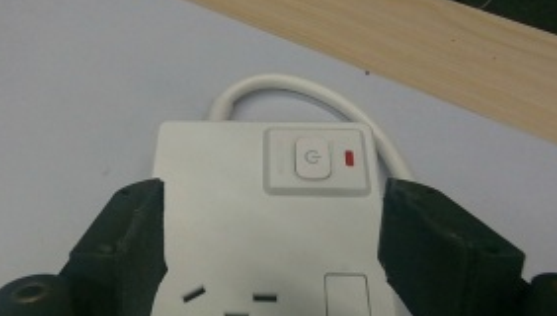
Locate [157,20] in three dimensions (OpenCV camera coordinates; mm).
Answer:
(-66, -75, 233)

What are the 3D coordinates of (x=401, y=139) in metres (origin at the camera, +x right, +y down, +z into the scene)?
(0.055, -0.008, 0.201)

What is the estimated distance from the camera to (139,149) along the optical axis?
0.190 meters

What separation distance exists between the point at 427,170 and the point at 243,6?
0.152m

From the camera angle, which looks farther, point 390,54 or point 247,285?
point 390,54

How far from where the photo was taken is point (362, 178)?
15.9 cm

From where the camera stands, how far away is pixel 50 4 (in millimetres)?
236

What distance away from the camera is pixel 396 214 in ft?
0.309

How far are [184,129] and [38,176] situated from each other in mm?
73

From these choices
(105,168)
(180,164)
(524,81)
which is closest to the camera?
(180,164)

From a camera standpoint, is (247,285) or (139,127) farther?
(139,127)

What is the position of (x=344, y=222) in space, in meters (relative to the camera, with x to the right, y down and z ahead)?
(0.023, 0.022, 0.151)

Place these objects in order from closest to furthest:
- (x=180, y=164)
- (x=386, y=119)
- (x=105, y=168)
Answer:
(x=180, y=164) → (x=105, y=168) → (x=386, y=119)

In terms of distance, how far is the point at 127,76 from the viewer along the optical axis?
0.212 metres

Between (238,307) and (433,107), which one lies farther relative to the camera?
(433,107)

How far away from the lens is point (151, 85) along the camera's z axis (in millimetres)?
209

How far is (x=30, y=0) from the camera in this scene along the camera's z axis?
237mm

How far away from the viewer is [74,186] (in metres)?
0.178

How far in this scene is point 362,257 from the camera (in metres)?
0.145

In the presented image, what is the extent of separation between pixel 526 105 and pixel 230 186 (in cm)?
17.9

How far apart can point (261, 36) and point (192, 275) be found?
13.9 centimetres

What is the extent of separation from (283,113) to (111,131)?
8.1 cm
